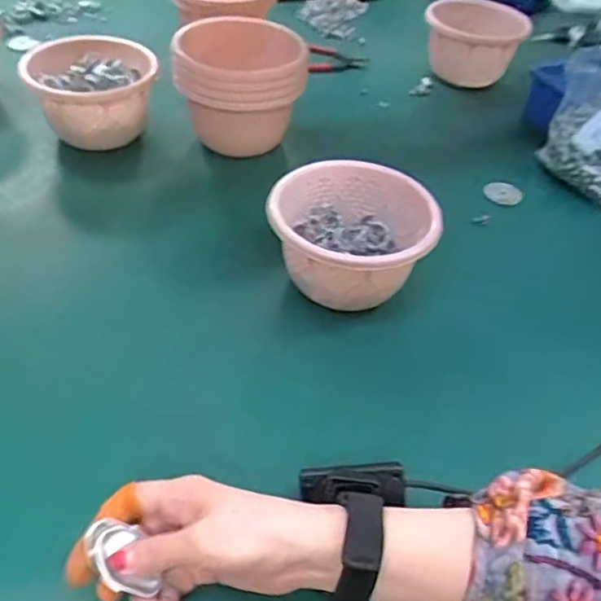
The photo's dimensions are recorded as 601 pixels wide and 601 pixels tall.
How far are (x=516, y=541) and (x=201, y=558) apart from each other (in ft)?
0.577

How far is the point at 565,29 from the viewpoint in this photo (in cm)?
125.0

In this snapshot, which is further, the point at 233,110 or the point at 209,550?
the point at 233,110

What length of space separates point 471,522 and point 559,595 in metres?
0.059

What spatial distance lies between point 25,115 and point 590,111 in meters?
0.718

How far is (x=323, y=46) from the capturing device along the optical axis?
105.6 cm

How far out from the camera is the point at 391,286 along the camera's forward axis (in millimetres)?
545

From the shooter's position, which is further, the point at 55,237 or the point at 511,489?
the point at 55,237

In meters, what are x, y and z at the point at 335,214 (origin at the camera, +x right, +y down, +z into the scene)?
(0.035, -0.085, 0.622)

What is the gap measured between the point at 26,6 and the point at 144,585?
37.94 inches

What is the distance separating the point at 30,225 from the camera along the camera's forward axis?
2.149 ft

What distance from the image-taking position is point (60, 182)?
0.702 m

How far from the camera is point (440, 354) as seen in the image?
703mm

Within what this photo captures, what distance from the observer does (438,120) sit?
0.921 metres

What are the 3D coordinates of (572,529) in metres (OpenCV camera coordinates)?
(0.158, 0.133, 0.365)

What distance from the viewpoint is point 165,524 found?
1.263ft

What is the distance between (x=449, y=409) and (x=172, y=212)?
0.388 meters

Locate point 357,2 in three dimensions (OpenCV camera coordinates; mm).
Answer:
(111, -574, 1208)

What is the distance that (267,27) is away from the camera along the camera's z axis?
2.545 ft

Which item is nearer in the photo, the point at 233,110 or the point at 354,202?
the point at 354,202

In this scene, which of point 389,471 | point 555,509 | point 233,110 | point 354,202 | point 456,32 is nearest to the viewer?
point 555,509

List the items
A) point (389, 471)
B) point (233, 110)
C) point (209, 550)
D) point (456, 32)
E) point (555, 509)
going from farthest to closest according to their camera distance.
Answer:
point (456, 32) > point (233, 110) > point (389, 471) > point (555, 509) > point (209, 550)

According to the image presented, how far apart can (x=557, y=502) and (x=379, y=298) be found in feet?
0.770
